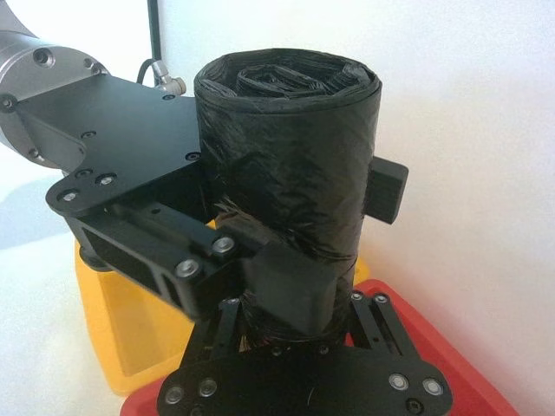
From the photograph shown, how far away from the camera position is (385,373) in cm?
10.4

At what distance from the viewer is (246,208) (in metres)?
0.098

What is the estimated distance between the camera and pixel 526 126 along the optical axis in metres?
0.219

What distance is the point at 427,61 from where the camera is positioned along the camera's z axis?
0.874 feet

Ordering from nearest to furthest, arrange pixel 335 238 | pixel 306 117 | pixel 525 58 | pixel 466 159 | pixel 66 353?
pixel 306 117 < pixel 335 238 < pixel 525 58 < pixel 466 159 < pixel 66 353

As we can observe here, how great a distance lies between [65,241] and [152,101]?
13.88 inches

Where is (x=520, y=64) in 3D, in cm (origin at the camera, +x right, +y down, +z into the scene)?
(15.4, -9.1, 21.4)

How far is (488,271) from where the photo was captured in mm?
266

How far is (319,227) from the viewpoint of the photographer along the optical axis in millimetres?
95

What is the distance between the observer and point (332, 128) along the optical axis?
7.7 centimetres

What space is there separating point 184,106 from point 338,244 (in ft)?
0.254

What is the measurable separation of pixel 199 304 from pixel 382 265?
31.4cm

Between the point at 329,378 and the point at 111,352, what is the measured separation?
20.2cm

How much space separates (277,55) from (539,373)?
0.976 feet

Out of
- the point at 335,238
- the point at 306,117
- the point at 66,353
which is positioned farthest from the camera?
the point at 66,353

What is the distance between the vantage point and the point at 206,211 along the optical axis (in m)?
0.124

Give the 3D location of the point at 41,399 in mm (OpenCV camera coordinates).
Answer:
(-196, 158, 279)

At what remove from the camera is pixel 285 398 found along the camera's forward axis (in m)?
0.099

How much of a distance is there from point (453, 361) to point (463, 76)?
219 mm

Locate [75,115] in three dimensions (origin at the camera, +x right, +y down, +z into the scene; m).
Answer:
(-0.075, -0.034, 0.125)

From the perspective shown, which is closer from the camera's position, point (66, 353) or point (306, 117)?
point (306, 117)

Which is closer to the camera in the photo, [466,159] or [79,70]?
[79,70]

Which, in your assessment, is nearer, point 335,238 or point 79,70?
point 335,238
